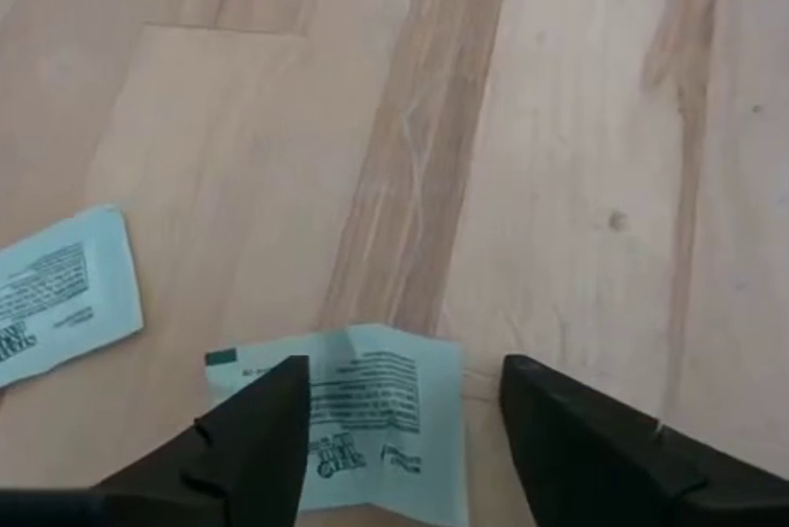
sideways move needed to align with the creased packet? Answer: It comes to 0.006 metres left.
up or down, gripper frame, gripper line to the creased packet, how far Answer: Roughly 0.008 metres down.
